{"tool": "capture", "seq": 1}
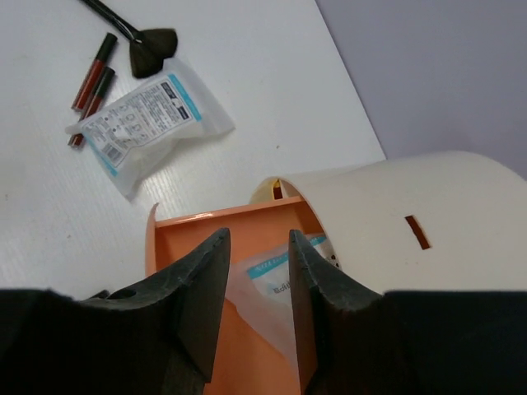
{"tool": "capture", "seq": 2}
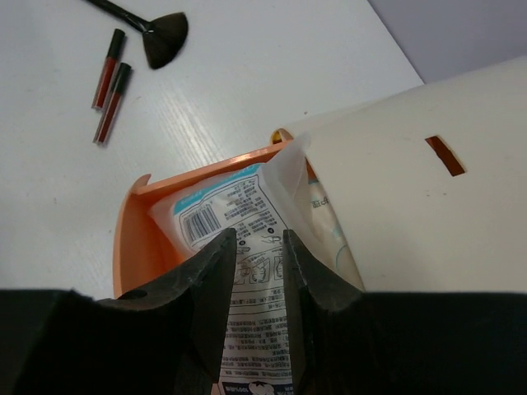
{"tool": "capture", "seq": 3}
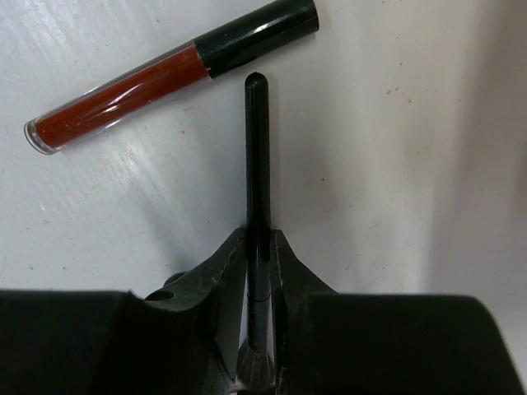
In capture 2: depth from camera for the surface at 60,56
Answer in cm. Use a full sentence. Measured from the camera, the surface at 60,56 is 39.8 centimeters away.
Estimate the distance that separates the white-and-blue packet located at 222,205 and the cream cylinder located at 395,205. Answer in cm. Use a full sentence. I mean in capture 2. A straight line from the white-and-blue packet located at 222,205 to the cream cylinder located at 395,205 would be 8.0 centimeters long.
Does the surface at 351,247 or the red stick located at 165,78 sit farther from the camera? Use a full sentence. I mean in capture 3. Between the surface at 351,247 and the red stick located at 165,78, the one lying at greater depth is the surface at 351,247.
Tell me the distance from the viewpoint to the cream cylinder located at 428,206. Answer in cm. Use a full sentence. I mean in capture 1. Looking through the camera, the cream cylinder located at 428,206 is about 20.3 centimeters away.
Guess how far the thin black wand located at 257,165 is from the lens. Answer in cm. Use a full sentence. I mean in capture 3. The depth of the thin black wand located at 257,165 is 12.7 centimeters.
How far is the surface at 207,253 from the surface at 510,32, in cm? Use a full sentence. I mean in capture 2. The surface at 207,253 and the surface at 510,32 sit about 30.6 centimeters from each other.
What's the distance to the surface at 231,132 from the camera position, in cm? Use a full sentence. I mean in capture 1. The estimated depth of the surface at 231,132 from the camera is 41.6 centimeters.
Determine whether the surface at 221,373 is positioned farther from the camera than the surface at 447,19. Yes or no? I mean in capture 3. no
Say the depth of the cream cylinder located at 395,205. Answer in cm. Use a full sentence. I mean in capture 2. Measured from the camera, the cream cylinder located at 395,205 is 13.1 centimeters away.
